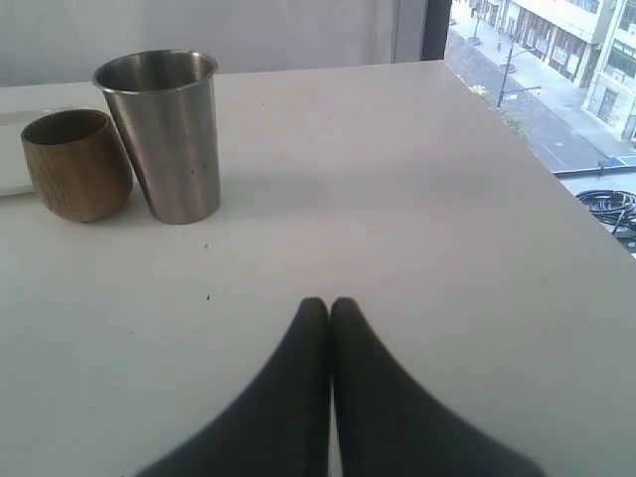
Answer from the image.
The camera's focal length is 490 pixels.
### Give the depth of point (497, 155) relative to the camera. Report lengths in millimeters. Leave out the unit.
522

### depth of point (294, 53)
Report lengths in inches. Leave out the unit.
30.6

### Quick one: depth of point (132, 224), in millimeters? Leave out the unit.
419

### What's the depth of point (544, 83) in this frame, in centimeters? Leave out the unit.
205.3

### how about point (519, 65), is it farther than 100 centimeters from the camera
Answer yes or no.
yes

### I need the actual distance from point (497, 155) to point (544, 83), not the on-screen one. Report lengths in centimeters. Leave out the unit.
177.3

